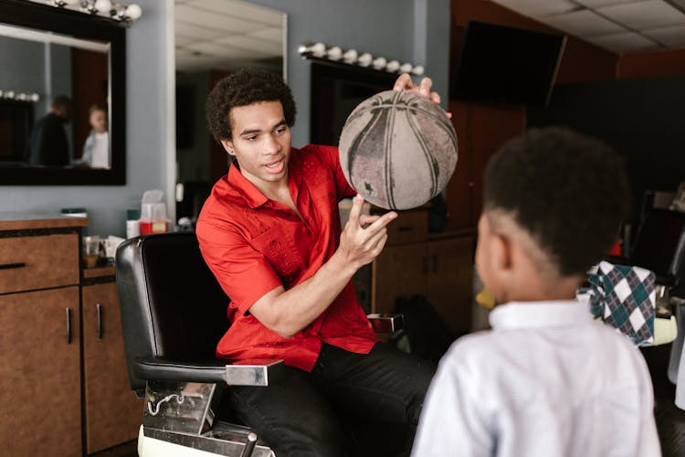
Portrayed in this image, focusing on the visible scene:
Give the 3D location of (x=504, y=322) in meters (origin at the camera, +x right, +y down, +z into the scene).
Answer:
(0.24, 0.14, 0.88)

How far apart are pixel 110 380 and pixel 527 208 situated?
2084 millimetres

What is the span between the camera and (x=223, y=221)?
1535 millimetres

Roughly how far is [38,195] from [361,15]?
2481mm

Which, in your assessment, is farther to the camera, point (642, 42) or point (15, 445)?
point (642, 42)

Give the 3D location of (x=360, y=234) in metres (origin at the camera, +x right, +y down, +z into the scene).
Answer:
(0.04, 0.01, 1.36)

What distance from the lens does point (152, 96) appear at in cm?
299

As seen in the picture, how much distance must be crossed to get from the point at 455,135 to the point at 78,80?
202cm

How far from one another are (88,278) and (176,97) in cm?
111

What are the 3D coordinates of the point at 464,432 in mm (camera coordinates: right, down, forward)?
(167, 280, 823)

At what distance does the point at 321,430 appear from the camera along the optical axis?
134 cm

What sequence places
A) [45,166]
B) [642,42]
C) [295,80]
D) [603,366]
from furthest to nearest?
[642,42]
[295,80]
[45,166]
[603,366]

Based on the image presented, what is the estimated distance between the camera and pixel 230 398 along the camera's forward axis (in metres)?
1.52

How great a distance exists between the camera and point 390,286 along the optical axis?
12.1ft

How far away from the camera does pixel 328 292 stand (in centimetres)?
141

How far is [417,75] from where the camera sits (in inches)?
178

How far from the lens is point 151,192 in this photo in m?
2.94

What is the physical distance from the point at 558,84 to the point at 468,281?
3295 mm

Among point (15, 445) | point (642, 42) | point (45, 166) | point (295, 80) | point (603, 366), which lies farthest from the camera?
point (642, 42)

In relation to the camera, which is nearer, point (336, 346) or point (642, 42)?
point (336, 346)

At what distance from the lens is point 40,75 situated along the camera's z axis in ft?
8.61

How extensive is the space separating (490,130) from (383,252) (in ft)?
8.73

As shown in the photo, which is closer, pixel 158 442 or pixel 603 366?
pixel 603 366
